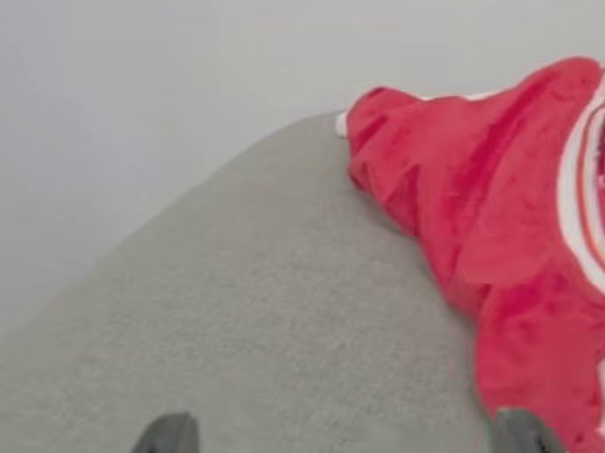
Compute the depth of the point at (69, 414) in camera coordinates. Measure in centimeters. about 28.2 cm
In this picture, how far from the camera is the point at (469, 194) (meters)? about 0.327 m
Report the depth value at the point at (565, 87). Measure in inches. about 14.3 in
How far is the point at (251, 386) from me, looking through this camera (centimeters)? about 28.0 cm
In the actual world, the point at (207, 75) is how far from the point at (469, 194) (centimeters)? about 51.2 cm
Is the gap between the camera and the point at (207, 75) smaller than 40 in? yes
